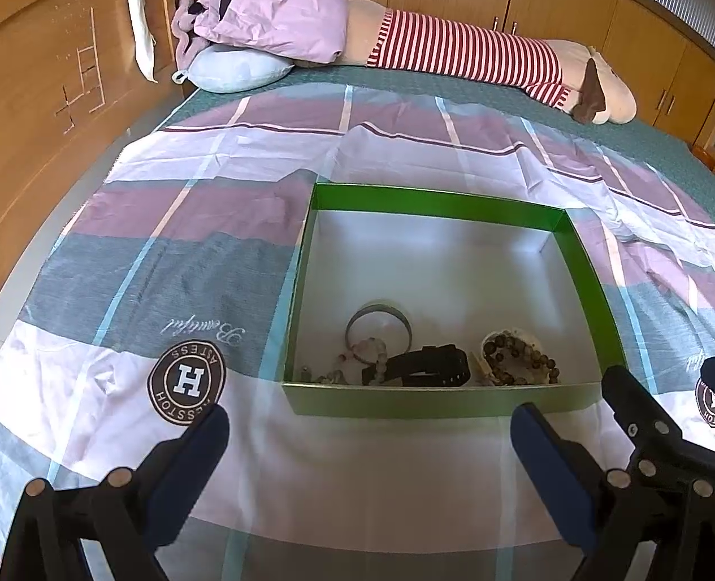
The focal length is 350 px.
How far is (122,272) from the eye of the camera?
346 mm

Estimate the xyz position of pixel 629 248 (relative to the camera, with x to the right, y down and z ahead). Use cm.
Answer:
(40.5, -6.9, 40.1)

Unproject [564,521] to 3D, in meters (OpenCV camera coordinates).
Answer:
(0.053, 0.059, 0.063)

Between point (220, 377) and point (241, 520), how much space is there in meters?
0.12

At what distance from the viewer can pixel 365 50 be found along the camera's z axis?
72.8 cm

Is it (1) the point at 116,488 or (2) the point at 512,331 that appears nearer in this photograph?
(1) the point at 116,488

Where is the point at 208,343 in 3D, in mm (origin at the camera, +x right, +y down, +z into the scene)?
(-138, 48, 299)

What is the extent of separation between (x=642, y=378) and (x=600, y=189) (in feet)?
1.22

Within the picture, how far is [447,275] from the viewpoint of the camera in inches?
14.20

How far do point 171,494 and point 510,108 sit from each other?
2.924 ft

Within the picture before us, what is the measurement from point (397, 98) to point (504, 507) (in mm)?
700

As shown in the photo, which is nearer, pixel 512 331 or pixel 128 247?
pixel 512 331

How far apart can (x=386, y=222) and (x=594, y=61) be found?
36.06 inches

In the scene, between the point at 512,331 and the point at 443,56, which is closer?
the point at 512,331

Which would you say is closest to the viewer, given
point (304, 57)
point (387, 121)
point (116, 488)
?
point (116, 488)

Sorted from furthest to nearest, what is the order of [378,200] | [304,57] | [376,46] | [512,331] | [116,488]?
1. [376,46]
2. [304,57]
3. [378,200]
4. [512,331]
5. [116,488]

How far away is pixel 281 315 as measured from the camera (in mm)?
323

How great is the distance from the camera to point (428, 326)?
32.3 centimetres

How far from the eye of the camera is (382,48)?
73.1cm

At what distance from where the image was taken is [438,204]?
0.34 meters

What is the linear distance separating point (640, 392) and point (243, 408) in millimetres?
273

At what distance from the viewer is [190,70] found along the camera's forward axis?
24.48 inches

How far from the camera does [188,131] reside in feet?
1.78
